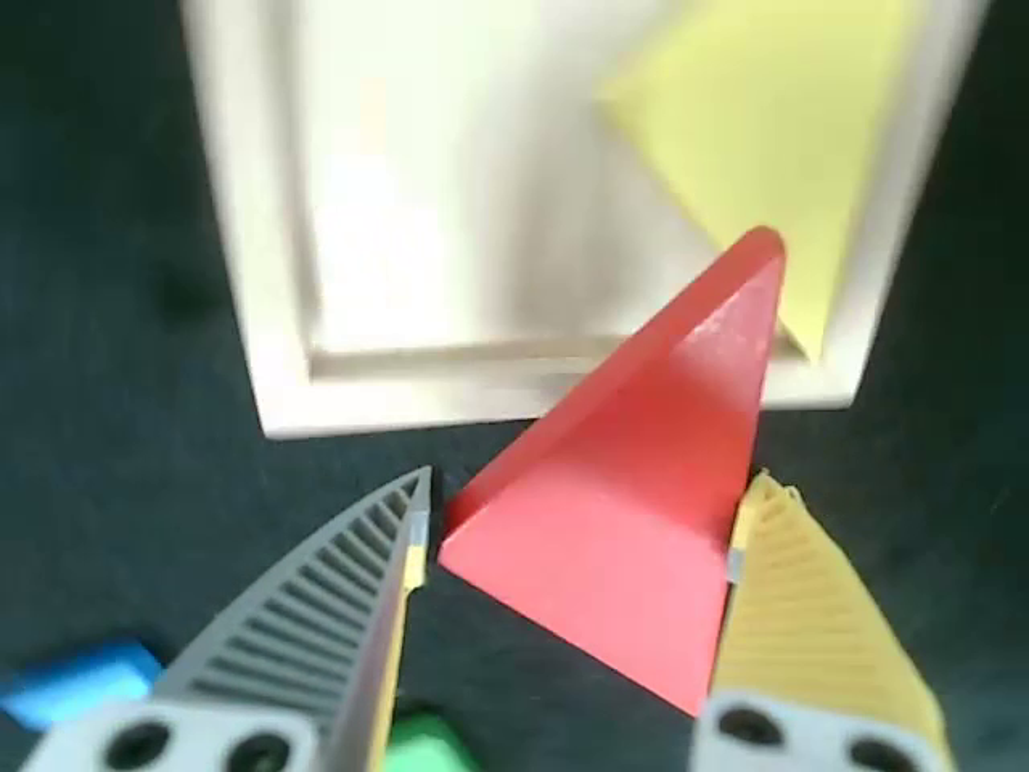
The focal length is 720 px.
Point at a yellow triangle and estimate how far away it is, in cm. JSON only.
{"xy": [772, 113], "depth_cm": 14.2}
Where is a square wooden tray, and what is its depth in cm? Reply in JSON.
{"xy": [267, 290], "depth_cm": 14.9}
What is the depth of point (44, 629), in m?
0.181
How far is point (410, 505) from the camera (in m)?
0.117
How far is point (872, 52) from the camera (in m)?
0.138
